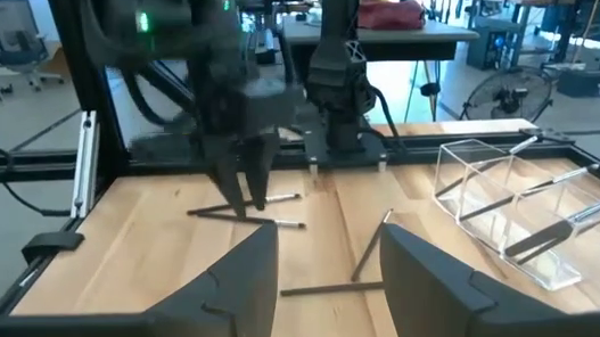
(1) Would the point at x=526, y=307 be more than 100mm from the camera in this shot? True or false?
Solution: False.
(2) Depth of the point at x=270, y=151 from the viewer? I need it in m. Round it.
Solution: 0.36m from the camera.
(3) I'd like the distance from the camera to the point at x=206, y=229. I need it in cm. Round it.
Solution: Somewhere near 45cm.
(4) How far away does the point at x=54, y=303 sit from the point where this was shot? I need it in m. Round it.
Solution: I'd say 0.35m.
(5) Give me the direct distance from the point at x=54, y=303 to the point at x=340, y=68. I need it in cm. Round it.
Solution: Straight line: 43cm.
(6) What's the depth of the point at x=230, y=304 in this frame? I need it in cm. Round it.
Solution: 6cm from the camera.
